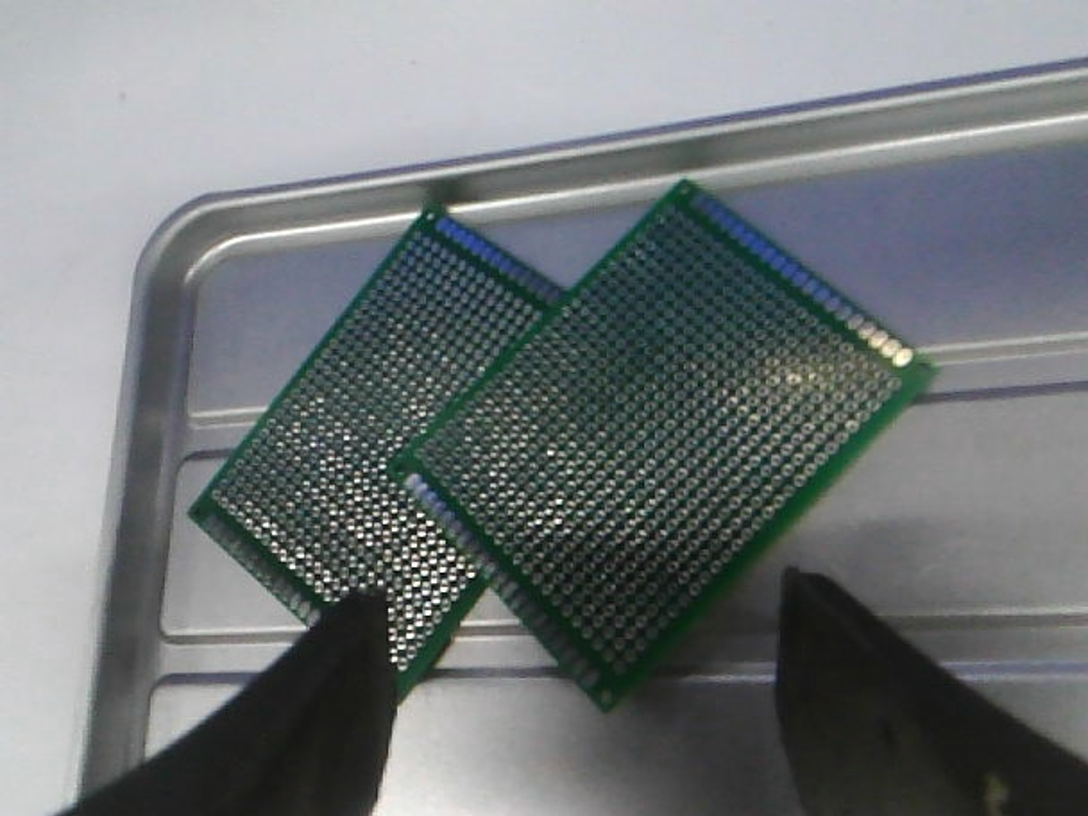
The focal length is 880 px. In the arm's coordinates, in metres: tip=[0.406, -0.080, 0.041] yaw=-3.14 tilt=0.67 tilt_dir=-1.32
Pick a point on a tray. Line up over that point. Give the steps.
Tray: pixel (972, 210)
Where the gripper would land: (630, 656)
Offset right in the picture ≈ 0.064 m
Offset up in the picture ≈ 0.075 m
Picture right, in the arm's axes = (cos(yaw), sin(yaw)) = (cos(-3.14), sin(-3.14)) = (-1.000, -0.002)
Picture up, in the arm's axes = (-sin(yaw), cos(yaw)) = (0.002, -1.000)
Move = offset right * picture right + offset up * picture up = 0.064 * (-1.000, -0.002) + 0.075 * (0.002, -1.000) = (-0.064, -0.075) m
Target = tip + move = (0.406, -0.080) + (-0.064, -0.075) = (0.342, -0.155) m
Length of the move = sqrt((-0.064)^2 + (-0.075)^2) = 0.099 m
Already lined up (within 0.02 m)? 0.099 >= 0.02, so no
